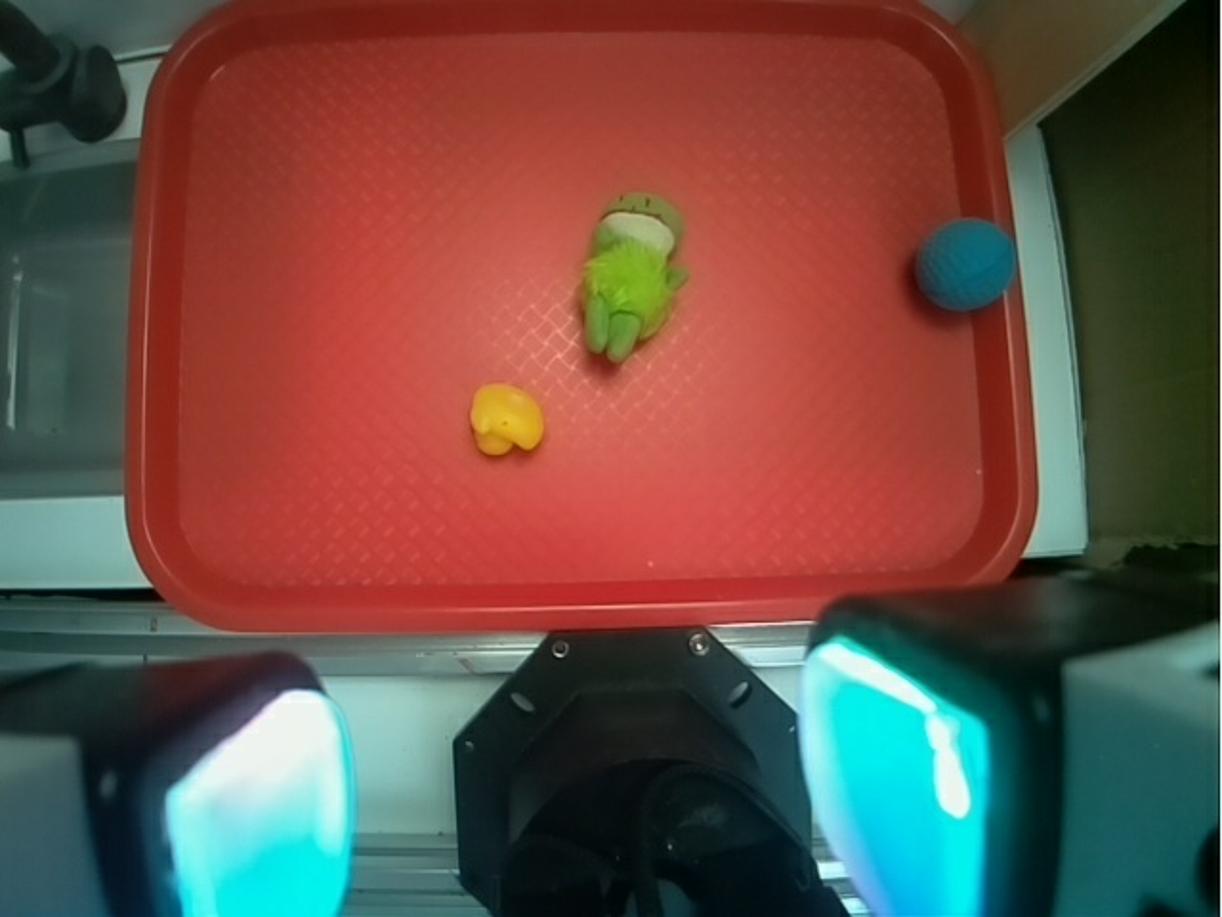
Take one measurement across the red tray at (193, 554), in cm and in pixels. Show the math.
Real size ≈ 40.5 cm
Edge pixels: (130, 317), (1020, 317)
Size in the image = 1020 - 130 = 890 px
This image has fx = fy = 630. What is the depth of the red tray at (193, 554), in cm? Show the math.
Depth = focal length · real size / size in the image = 630 · 40.5 / 890 = 28.7 cm
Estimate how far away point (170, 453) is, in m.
0.278
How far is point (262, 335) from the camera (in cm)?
28.5
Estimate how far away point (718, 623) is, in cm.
27.1
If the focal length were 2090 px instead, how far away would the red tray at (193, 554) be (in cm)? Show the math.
Depth = focal length · real size / size in the image = 2090 · 40.5 / 890 = 95.1 cm
